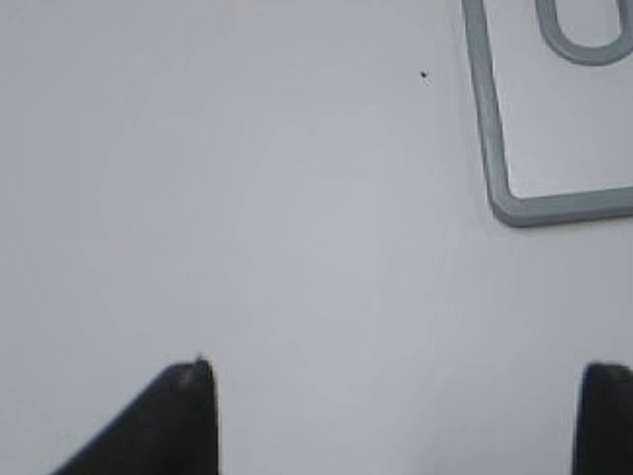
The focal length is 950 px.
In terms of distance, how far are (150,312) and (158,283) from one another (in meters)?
0.011

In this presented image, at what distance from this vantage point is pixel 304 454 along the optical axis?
338mm

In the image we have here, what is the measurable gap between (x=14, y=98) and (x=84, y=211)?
5.9 centimetres

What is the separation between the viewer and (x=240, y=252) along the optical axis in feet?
1.183

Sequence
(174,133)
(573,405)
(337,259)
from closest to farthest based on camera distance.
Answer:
(573,405) < (337,259) < (174,133)

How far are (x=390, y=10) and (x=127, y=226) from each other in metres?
0.133

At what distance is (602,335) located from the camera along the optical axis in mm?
330

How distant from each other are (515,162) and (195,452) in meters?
0.258

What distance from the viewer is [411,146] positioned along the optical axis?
1.178ft

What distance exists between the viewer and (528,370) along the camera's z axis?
0.331m

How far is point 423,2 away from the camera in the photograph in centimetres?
37.3

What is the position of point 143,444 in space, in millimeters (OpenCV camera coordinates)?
(-17, 20, 97)

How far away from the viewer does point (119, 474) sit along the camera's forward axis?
0.092 meters

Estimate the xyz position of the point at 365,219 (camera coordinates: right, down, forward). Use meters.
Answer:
(0.018, -0.007, 0.356)

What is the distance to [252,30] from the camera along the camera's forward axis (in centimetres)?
38.3

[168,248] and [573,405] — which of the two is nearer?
[573,405]

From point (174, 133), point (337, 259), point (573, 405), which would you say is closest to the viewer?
point (573, 405)

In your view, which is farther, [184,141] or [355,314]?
[184,141]

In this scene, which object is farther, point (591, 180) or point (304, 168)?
point (304, 168)

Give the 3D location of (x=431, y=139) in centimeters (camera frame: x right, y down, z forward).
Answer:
(4.4, -3.7, 35.9)

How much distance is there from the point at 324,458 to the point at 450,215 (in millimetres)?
97

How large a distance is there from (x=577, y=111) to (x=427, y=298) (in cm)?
8.9

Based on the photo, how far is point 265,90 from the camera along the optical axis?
376mm
